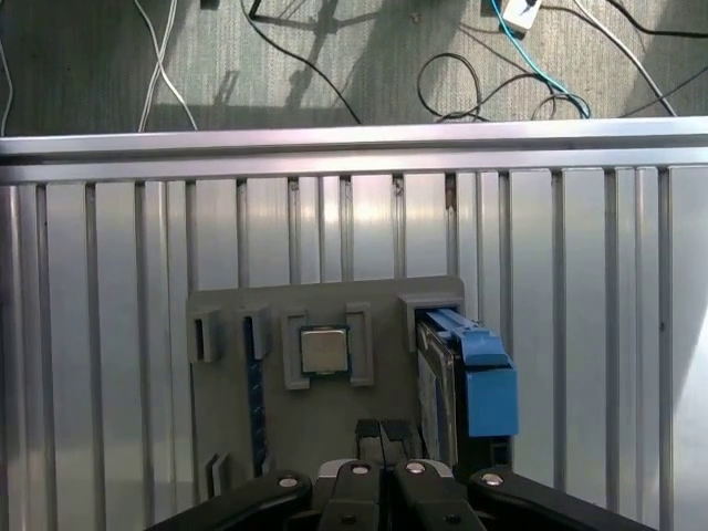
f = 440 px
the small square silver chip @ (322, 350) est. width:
34mm
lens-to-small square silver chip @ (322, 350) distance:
315mm
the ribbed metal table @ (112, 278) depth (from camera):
340mm
